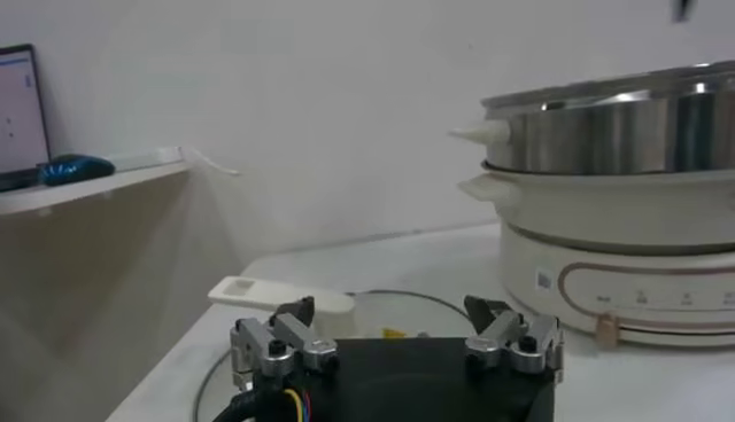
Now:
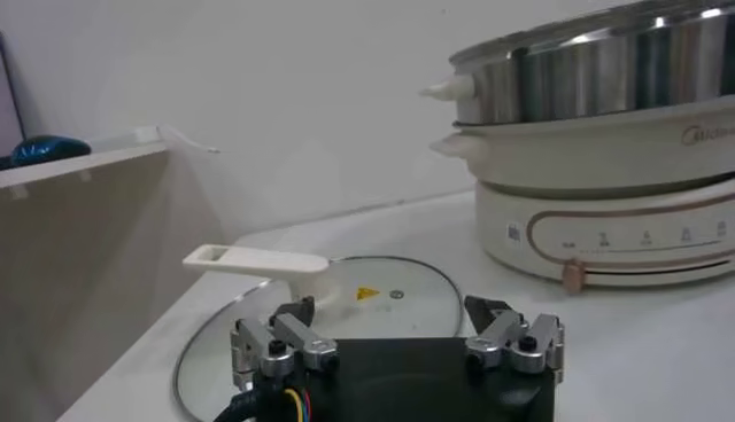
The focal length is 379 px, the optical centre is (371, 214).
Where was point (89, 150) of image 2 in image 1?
[113, 170]
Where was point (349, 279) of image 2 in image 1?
[372, 316]
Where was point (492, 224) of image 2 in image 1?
[519, 269]
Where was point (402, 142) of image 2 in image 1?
[421, 173]
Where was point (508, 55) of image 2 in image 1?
[543, 107]
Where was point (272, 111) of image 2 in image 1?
[294, 137]
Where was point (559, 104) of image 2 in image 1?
[595, 160]
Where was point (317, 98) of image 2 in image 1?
[339, 126]
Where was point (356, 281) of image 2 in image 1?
[380, 319]
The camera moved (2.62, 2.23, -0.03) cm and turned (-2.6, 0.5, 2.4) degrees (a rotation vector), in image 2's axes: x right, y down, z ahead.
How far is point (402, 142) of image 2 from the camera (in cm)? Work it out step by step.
Match in image 1: (421, 173)
Lens distortion: small
With the camera's turn undone = (421, 173) rotated by (2.6, -0.5, -2.4) degrees = (416, 154)
Shift in x = 416 - 402 = 14 px
Pixels from centre = 416 - 371 = 45 px
Depth = (focal length × move right - pixels from centre × move ahead) / shift = (379 × 2.62 - 45 × (-0.03)) / 14 = (992.98 - (-1.35)) / 14 = 994.33 / 14 = 71.0 cm
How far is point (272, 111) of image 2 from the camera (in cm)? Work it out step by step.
Match in image 1: (294, 137)
Lens distortion: small
With the camera's turn undone = (294, 137) rotated by (2.6, -0.5, -2.4) degrees = (286, 122)
Shift in x = 286 - 272 = 14 px
Pixels from centre = 286 - 371 = -85 px
Depth = (focal length × move right - pixels from centre × move ahead) / shift = (379 × 2.62 - (-85) × (-0.03)) / 14 = (992.98 - 2.55) / 14 = 990.43 / 14 = 70.7 cm
